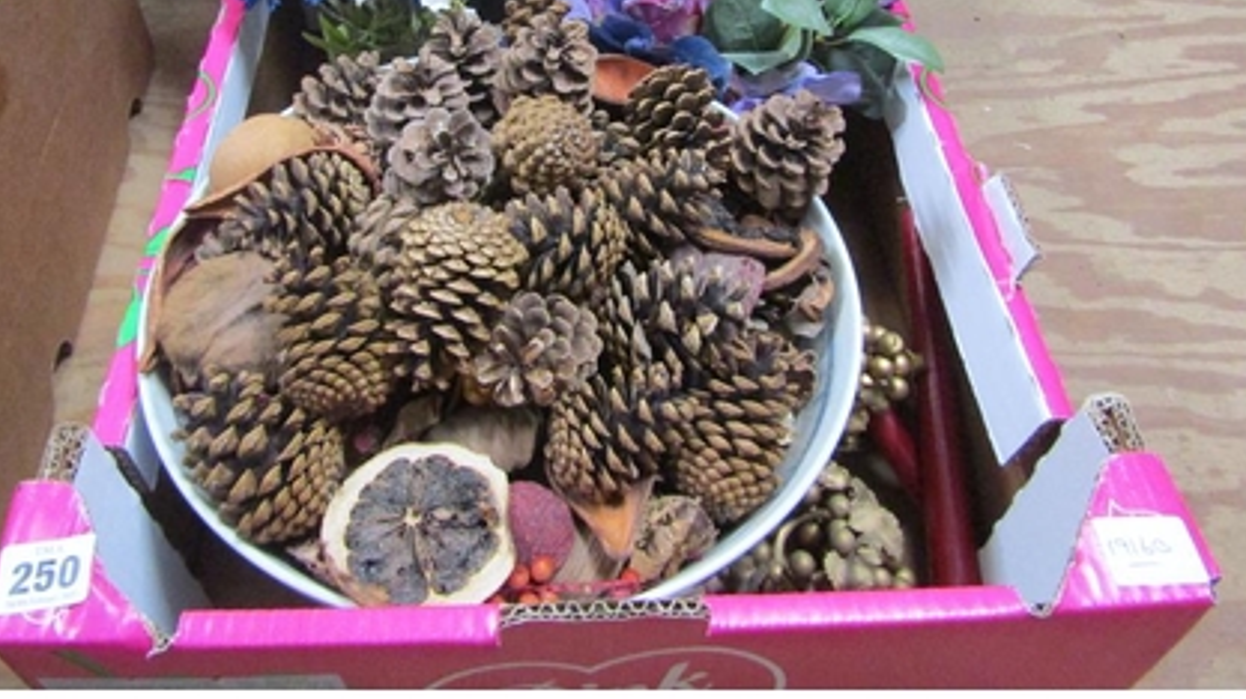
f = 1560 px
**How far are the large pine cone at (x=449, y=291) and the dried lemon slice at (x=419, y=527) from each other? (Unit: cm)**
7.6 cm

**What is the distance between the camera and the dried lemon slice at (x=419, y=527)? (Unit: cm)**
50.2 cm

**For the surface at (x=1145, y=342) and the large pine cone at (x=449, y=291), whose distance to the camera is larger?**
The surface at (x=1145, y=342)

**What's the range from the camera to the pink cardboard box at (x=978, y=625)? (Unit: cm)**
46.9 cm

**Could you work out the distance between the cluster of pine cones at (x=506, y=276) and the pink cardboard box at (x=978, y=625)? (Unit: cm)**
18.2 cm

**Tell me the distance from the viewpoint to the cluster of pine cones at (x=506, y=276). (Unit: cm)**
51.8 cm

